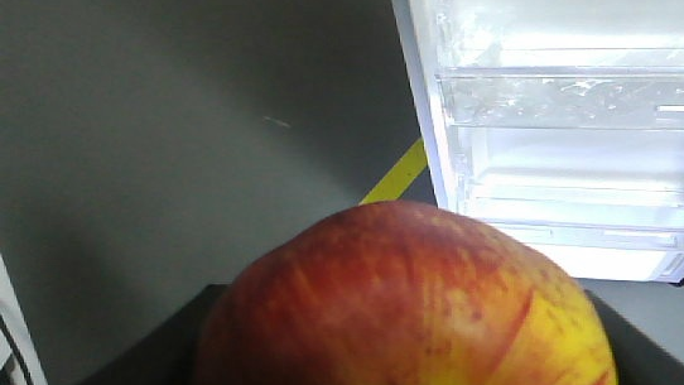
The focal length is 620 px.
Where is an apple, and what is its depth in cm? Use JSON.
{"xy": [401, 355], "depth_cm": 8.6}
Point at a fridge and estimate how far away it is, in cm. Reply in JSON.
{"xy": [603, 48], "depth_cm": 52.6}
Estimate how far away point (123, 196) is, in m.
1.369
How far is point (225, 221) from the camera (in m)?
1.305
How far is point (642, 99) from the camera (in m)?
0.475
